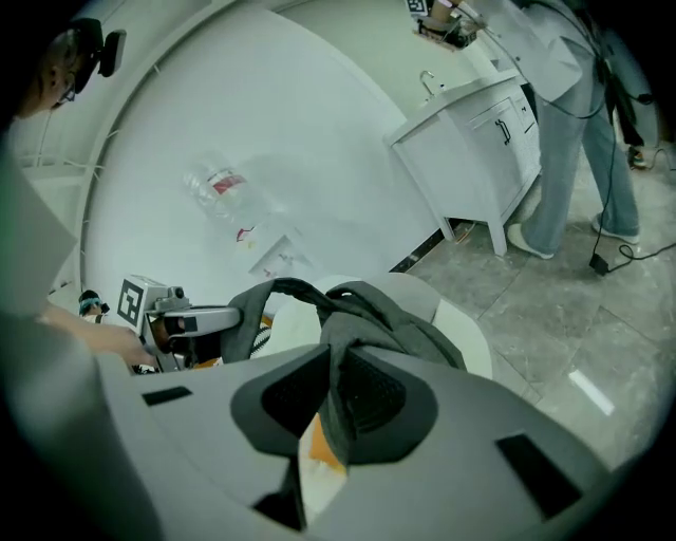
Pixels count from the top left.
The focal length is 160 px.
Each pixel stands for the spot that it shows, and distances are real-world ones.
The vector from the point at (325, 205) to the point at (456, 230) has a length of 0.986 m.
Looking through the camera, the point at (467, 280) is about 0.716 m away.
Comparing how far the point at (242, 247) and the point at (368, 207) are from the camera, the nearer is the point at (242, 247).
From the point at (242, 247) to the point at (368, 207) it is 0.737 m.
